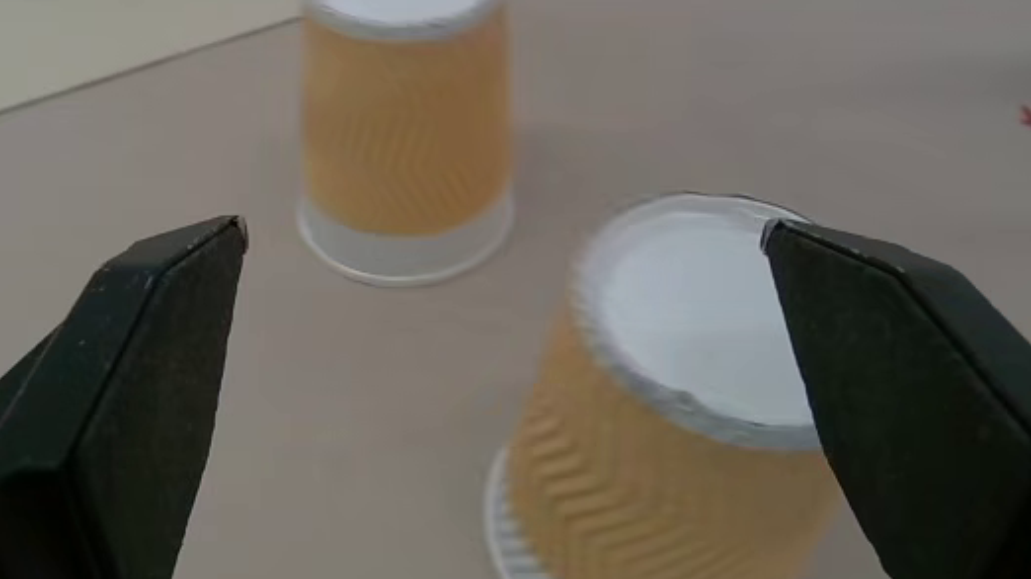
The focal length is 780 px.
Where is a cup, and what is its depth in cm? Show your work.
Position in the image: (405, 204)
Endpoints: (303, 109), (508, 109)
Span in the image = 508 − 303 = 205 px
True span ≈ 5.8 cm
Depth = focal length × true span ÷ span in the image = 780 × 5.8 ÷ 205 = 22.1 cm
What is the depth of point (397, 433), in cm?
19.7
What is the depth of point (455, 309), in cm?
22.8
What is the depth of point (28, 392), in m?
0.06
